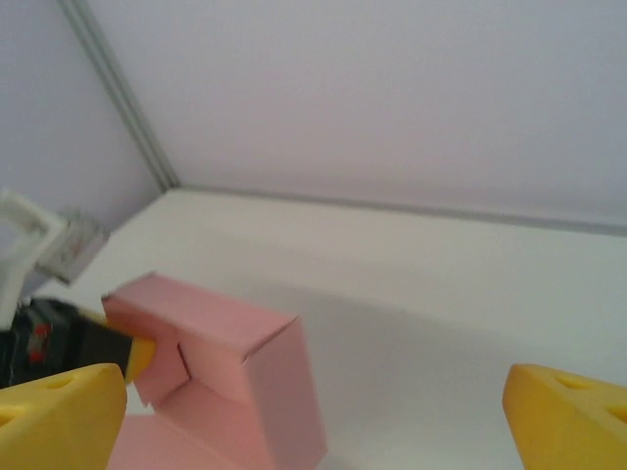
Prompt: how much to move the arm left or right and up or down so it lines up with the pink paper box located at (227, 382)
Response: left by 6.8 centimeters, then down by 15.4 centimeters

